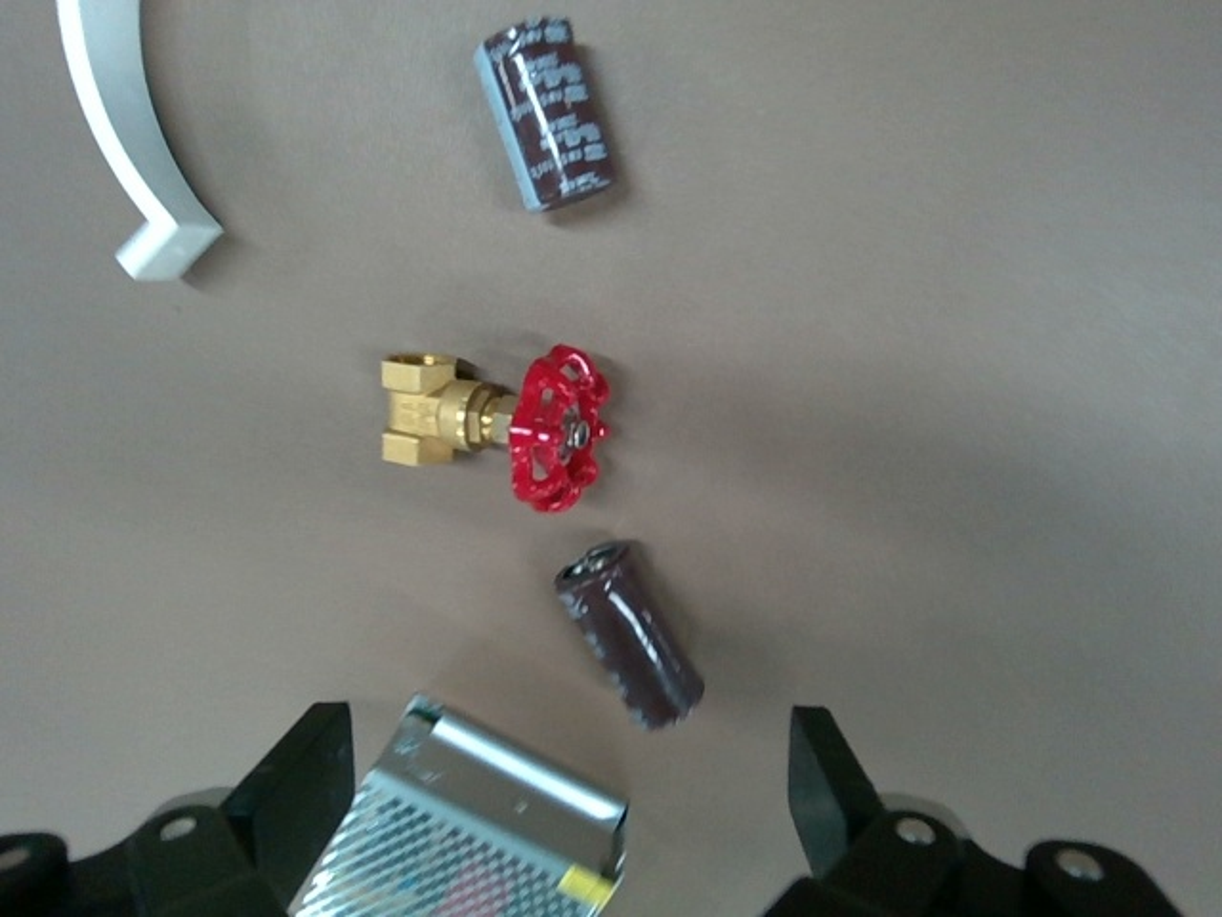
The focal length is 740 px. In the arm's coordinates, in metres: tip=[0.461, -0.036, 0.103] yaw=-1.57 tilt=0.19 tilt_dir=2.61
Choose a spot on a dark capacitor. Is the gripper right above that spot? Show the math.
Dark capacitor: at (631, 635)
Going straight down, the gripper lands at: (611, 586)
Error right in the picture ~ 0.006 m
Error up in the picture ~ -0.017 m
Picture right, in the arm's axes = (cos(yaw), sin(yaw)) = (cos(-1.57), sin(-1.57)) = (0.001, -1.000)
Picture up, in the arm's axes = (-sin(yaw), cos(yaw)) = (1.000, 0.001)
Move = error right * picture right + error up * picture up = 0.006 * (0.001, -1.000) + (-0.017) * (1.000, 0.001) = (-0.017, -0.006) m
New position = tip + move = (0.461, -0.036) + (-0.017, -0.006) = (0.444, -0.042) m
Distance to move = sqrt((-0.017)**2 + (-0.006)**2) = 0.018 m
Lined up (within 0.02 m)? 0.018 < 0.02, so yes
